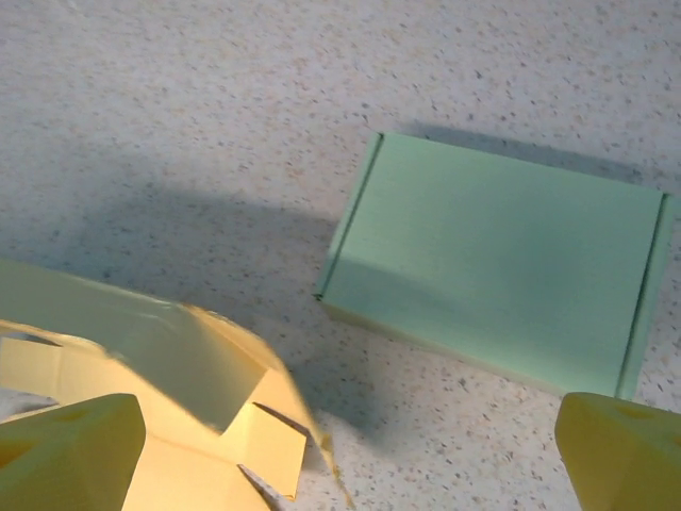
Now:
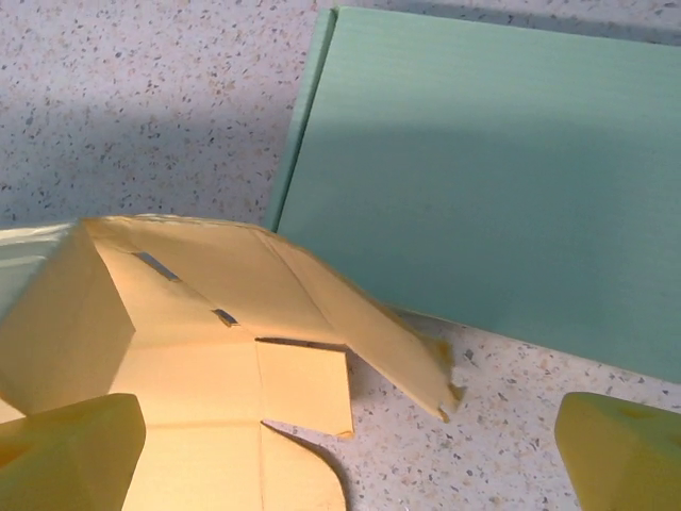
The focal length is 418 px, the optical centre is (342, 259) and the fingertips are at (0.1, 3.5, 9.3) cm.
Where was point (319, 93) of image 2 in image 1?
[367, 187]
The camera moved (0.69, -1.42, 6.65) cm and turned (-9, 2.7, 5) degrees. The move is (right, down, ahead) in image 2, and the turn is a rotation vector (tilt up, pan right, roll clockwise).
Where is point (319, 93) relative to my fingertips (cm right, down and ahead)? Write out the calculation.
Same point in image 1: (367, 187)
Lens distortion: small
With the camera's turn undone = (367, 187) rotated by (9, -2.7, -5) degrees = (338, 116)
Parallax in y = 116 - 93 = 23 px
Pixels from centre = 116 - 259 = -143 px
Depth = (focal length × move down - pixels from centre × move ahead) / parallax = (418 × (-1.42) - (-143) × 6.65) / 23 = (-593.56 - (-950.95)) / 23 = 357.39 / 23 = 15.5 cm
Right of the camera = (x - centre x) × depth / focal length = (319 - 342) × 15.5 / 418 = -0.9 cm
Down from the camera = (y - centre y) × depth / focal length = (93 - 259) × 15.5 / 418 = -6.2 cm
Offset = (right, down, depth) - fingertips = (-0.9, -6.2, 15.5) - (0.1, 3.5, 9.3) = (-1.0, -9.7, 6.2) cm
Between the fingers? no
